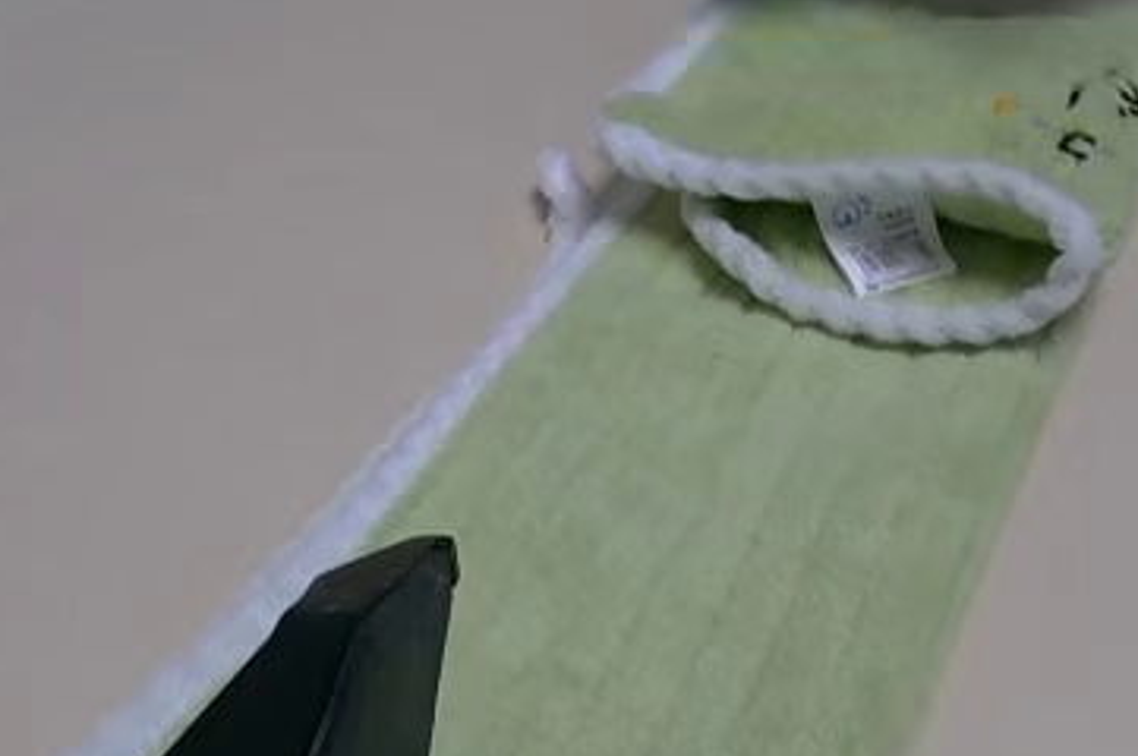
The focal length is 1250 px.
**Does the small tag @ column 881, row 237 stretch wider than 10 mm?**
yes

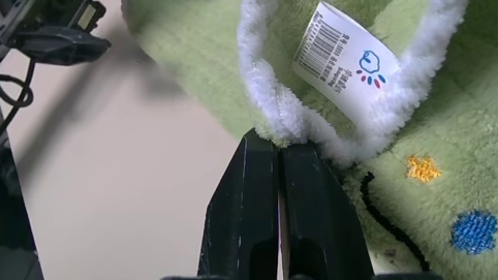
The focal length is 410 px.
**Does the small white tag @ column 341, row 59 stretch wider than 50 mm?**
no

